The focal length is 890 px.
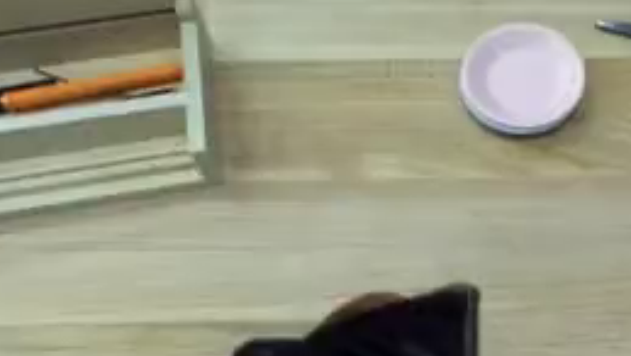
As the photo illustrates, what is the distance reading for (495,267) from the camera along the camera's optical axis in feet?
1.703

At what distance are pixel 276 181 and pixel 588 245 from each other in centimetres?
19.8

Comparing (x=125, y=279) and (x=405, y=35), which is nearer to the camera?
(x=125, y=279)

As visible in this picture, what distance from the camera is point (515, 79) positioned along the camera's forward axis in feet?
1.885

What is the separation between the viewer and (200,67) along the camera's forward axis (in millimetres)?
575

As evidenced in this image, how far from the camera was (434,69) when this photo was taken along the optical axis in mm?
595

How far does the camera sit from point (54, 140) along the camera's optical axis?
22.79 inches

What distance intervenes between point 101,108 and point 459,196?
220mm

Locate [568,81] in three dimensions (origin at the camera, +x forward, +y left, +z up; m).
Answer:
(0.559, -0.163, 0.063)

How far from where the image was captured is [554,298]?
19.83 inches

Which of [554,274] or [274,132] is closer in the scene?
[554,274]

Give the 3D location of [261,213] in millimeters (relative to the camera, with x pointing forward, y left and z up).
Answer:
(562, 31, -22)

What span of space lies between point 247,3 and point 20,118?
170 millimetres

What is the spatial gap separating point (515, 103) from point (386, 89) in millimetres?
86

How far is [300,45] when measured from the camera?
620 millimetres

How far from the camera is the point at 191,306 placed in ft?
1.769

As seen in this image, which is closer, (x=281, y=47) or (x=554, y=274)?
(x=554, y=274)

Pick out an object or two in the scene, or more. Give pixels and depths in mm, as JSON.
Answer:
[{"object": "beige open-fronted box", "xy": [37, 18], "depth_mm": 596}]
